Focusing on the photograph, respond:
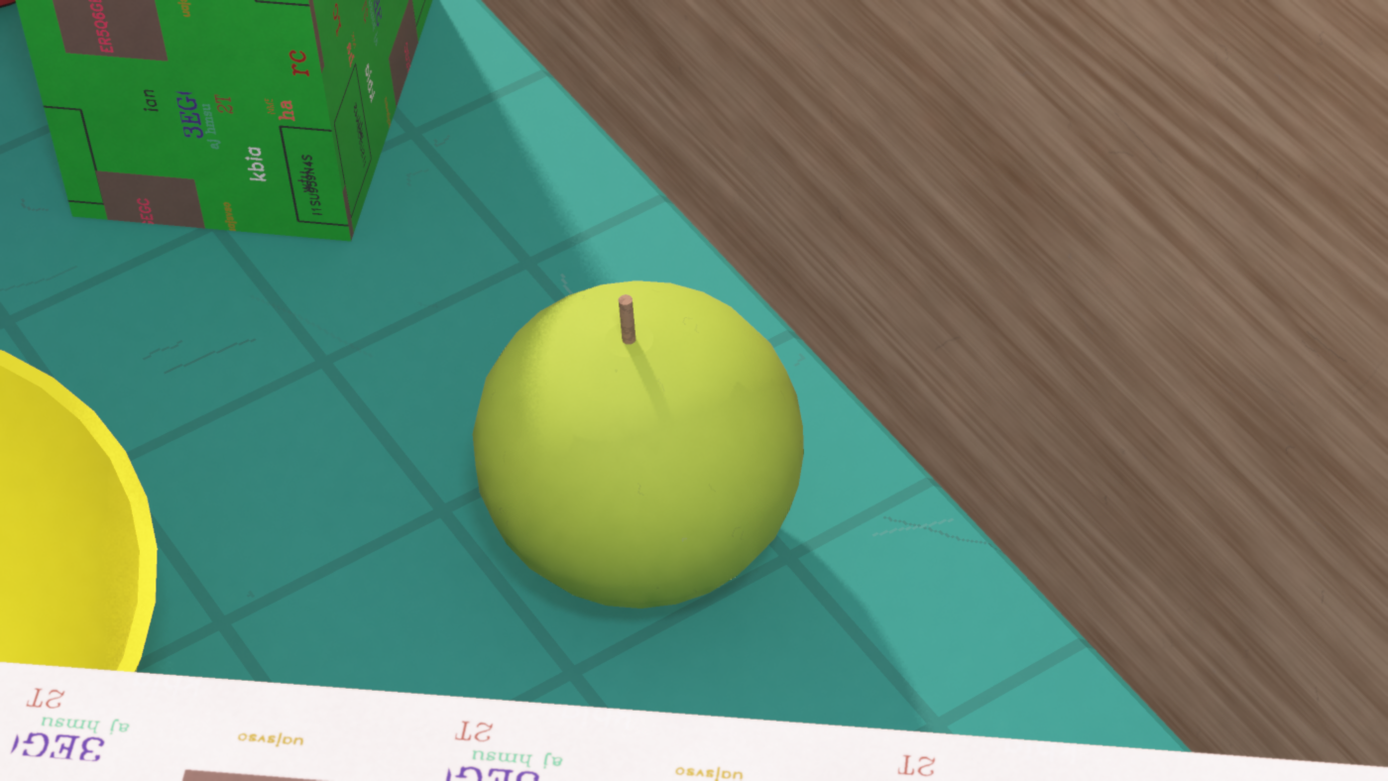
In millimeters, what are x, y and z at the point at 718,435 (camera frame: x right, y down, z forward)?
(4, 8, 581)

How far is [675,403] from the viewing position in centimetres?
58.0

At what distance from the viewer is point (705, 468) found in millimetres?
580

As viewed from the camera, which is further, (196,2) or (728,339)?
(196,2)

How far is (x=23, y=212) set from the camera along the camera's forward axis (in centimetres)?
69.7

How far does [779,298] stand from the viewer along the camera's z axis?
4.324 ft

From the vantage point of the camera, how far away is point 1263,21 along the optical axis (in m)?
0.92

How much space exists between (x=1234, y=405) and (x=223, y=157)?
1.479 ft

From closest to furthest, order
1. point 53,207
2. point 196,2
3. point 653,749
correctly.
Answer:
1. point 653,749
2. point 196,2
3. point 53,207

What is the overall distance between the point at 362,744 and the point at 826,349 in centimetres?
92.0

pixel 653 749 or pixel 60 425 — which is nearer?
pixel 653 749

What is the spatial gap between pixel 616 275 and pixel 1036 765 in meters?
0.31

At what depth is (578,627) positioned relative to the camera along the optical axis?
0.61m

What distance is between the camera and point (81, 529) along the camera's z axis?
1.972 feet

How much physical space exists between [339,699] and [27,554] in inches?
9.26

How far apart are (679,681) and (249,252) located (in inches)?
5.72

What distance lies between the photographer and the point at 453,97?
0.71 meters

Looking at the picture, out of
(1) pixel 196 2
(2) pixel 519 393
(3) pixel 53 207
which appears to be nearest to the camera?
(2) pixel 519 393

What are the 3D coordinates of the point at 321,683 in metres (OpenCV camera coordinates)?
(-0.068, 0.054, 0.609)

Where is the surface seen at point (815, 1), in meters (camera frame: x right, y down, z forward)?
(0.043, -0.137, 1.168)

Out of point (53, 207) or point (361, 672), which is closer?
point (361, 672)

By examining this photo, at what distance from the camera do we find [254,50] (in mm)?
649

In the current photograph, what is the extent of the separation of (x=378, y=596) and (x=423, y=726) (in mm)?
236
